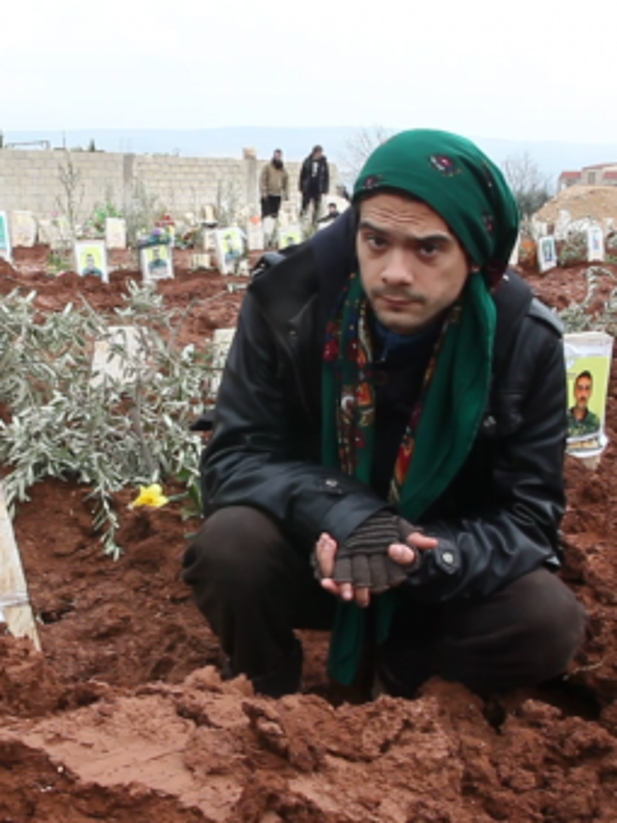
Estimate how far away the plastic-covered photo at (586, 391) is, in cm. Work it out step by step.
Endpoints: (591, 331), (591, 468)
Actual span ≈ 39.6 cm
Apparent span = 468 - 331 = 137 px
Focal length ≈ 1230 px
Distance from the camera = focal length * actual span / apparent span = 1230 * 39.6 / 137 = 355.5 cm
